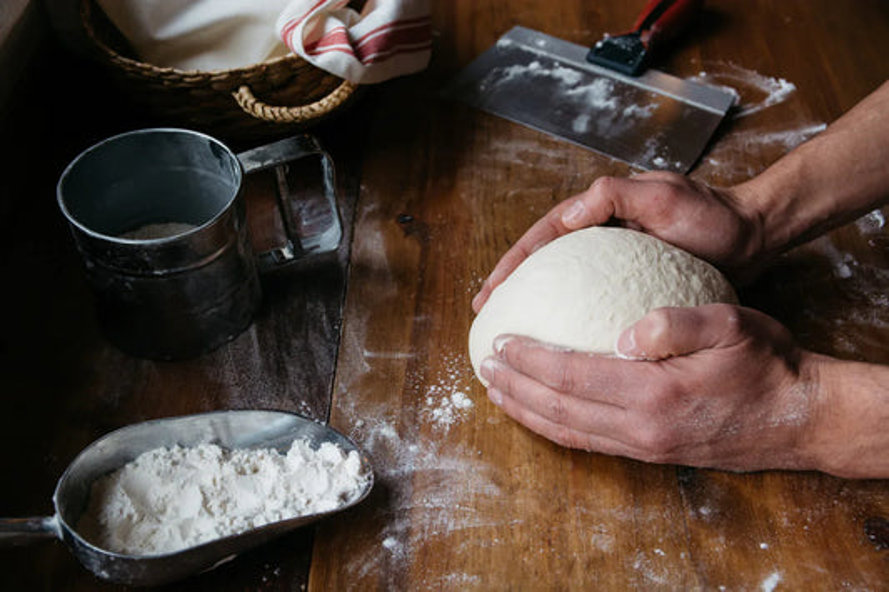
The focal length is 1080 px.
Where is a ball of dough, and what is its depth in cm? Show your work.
Position in the image: (592, 290)
Edge pixels: (472, 324), (709, 264)
Span in pixels = √((709 − 472)² + (324 − 264)²) = 244 px
Real span ≈ 13.3 cm
Distance = focal length × real span / span in pixels = 1080 × 13.3 / 244 = 58.9 cm
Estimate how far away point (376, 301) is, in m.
0.671
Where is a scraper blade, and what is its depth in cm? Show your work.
Position in the image: (594, 100)
Edge pixels: (464, 70), (714, 130)
Span in pixels = √((714 − 464)² + (130 − 70)²) = 257 px
Real span ≈ 19.4 cm
Distance = focal length × real span / span in pixels = 1080 × 19.4 / 257 = 81.5 cm
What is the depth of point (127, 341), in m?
0.622
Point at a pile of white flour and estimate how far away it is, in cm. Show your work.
Position in the image: (215, 494)
Edge pixels: (82, 521), (359, 467)
Span in pixels = √((359 − 82)² + (521 − 467)²) = 282 px
Real span ≈ 14.0 cm
Distance = focal length × real span / span in pixels = 1080 × 14.0 / 282 = 53.6 cm
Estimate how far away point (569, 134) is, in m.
0.787
